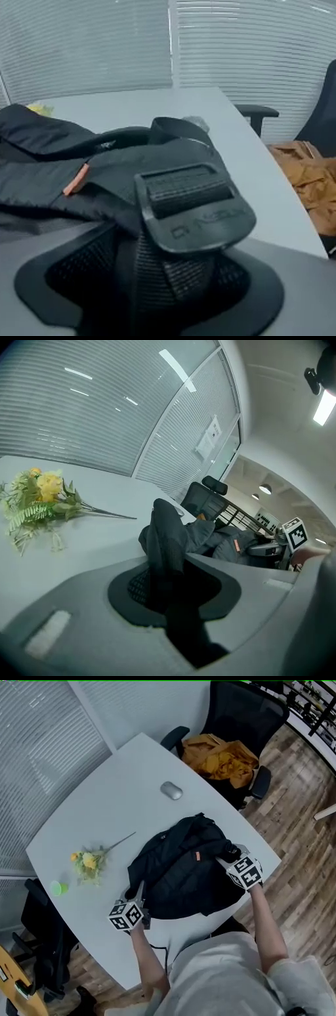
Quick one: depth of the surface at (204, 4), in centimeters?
50.7
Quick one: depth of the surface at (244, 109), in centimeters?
65.8
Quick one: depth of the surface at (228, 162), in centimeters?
31.9
